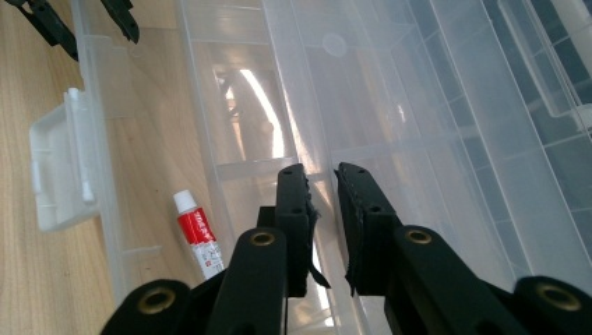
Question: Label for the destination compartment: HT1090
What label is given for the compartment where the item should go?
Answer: HT1090

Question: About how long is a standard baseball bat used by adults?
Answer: An adult baseball bat is usually about 84 centimetres (33 inches) long.

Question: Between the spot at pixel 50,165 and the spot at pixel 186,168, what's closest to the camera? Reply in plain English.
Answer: Of the two, the spot at pixel 50,165 and the spot at pixel 186,168, the one nearest the camera is the spot at pixel 50,165.

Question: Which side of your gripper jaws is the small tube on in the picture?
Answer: To the left of the jaws

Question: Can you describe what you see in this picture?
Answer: My black gripper jaws are over a clear plastic compartment box on a wood-grain surface, with a small red and white tube visible to the left.

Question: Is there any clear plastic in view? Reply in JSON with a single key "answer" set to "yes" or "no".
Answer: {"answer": "yes"}

